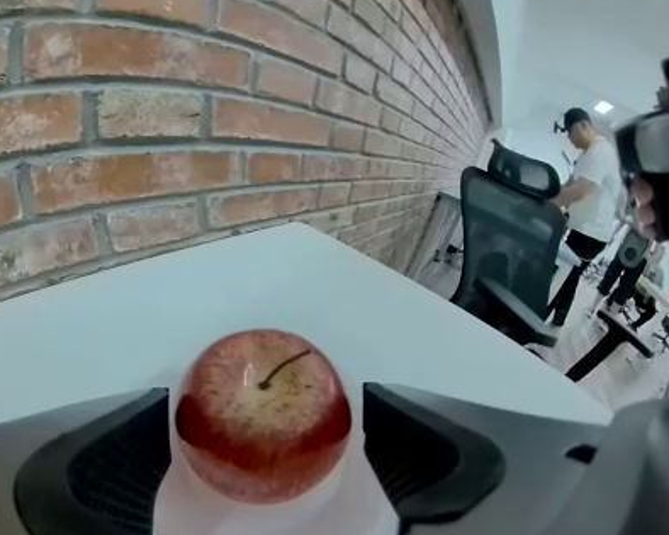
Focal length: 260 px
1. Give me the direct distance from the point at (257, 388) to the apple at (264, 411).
About 8 mm.
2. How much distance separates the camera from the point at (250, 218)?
About 355 mm.
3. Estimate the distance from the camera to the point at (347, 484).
About 133 mm.
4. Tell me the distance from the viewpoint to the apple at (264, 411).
About 68 mm.
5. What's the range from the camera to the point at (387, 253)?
About 1067 mm.
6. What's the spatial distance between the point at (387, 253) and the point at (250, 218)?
About 790 mm.
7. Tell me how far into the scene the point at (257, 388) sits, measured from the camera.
About 72 mm.
